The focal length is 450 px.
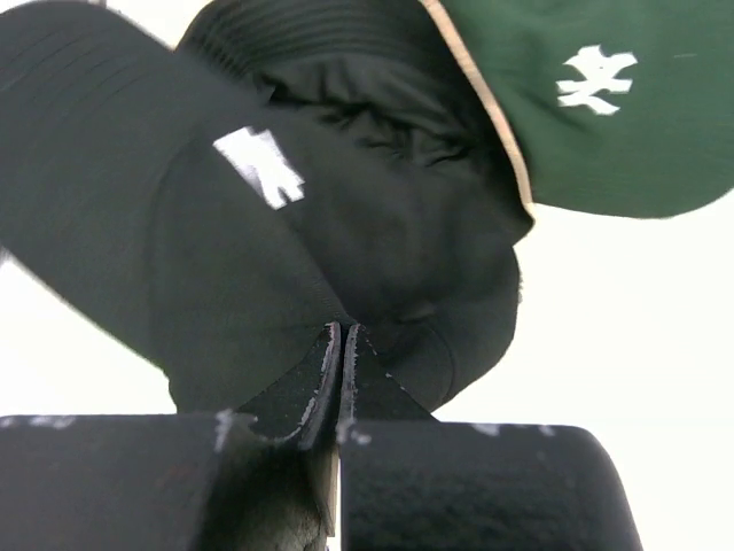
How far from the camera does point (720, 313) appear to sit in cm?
38.2

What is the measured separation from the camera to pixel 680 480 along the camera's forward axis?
37.4 centimetres

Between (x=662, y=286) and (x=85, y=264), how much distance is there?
1.390 ft

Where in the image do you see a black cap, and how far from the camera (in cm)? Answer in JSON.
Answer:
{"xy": [172, 230], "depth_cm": 21.9}

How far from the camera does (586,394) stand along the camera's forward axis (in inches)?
14.72

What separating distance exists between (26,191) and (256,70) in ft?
0.541

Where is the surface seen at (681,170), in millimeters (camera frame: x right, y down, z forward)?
(193, -67, 271)

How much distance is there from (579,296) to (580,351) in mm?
46

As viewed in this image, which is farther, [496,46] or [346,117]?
[346,117]

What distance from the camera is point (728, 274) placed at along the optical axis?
15.12 inches

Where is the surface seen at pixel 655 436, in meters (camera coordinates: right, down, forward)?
(0.245, 0.131, 0.375)

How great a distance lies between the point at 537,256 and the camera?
0.375 metres

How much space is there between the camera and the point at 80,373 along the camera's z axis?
35.7 centimetres

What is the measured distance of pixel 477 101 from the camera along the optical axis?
31.0cm

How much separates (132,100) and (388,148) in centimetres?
17.3

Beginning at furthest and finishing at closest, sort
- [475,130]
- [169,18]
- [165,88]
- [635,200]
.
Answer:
1. [169,18]
2. [475,130]
3. [635,200]
4. [165,88]

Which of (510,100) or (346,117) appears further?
(346,117)

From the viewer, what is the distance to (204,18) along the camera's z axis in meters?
0.292
